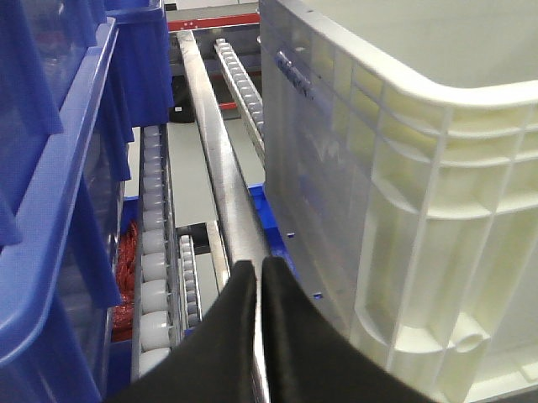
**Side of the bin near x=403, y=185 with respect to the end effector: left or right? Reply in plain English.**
Compared with the jaws, the bin near x=403, y=185 is off to the right.

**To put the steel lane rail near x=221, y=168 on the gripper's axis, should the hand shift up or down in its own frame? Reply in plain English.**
To aim directly at the steel lane rail near x=221, y=168, the end effector must shift, in its own frame, down.

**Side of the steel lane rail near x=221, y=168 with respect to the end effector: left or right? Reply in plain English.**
Compared with the jaws, the steel lane rail near x=221, y=168 is off to the left.

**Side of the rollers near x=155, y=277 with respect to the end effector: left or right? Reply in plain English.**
Compared with the jaws, the rollers near x=155, y=277 is off to the left.

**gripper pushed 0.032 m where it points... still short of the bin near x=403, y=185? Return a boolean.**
true

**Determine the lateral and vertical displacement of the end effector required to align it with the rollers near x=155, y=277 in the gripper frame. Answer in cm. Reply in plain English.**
The alignment correction needed for the rollers near x=155, y=277 in the gripper frame is 9 cm left and 15 cm down.

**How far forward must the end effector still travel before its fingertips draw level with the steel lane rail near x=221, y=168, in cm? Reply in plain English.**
In the gripper's forward direction, the gap from the tips to the steel lane rail near x=221, y=168 measures 33 cm.

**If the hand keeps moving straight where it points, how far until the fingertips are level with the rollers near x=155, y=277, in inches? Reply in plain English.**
In the gripper's forward direction, the gap from the tips to the rollers near x=155, y=277 measures 9 in.

